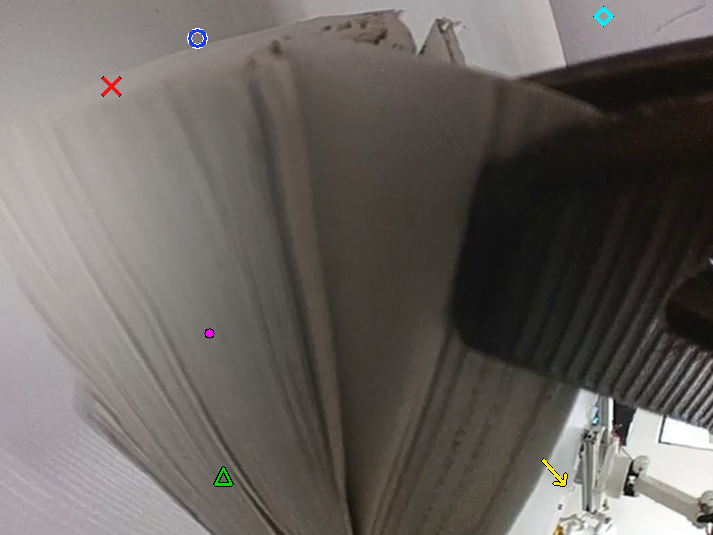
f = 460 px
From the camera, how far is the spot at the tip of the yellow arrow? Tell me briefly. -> It's about 69.7 centimeters away.
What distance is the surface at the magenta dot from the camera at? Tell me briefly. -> It's roughly 6.1 centimeters from the lens.
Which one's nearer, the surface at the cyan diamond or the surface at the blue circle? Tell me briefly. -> The surface at the blue circle is closer to the camera.
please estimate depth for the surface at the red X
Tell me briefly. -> The depth is 13.4 centimeters.
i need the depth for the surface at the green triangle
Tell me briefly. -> The surface at the green triangle sits about 6.2 centimeters away.
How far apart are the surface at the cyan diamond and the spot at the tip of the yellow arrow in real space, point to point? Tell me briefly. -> Roughly 76.2 centimeters in a straight line.
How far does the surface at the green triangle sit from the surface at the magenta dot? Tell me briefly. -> My estimate is 2.2 centimeters.
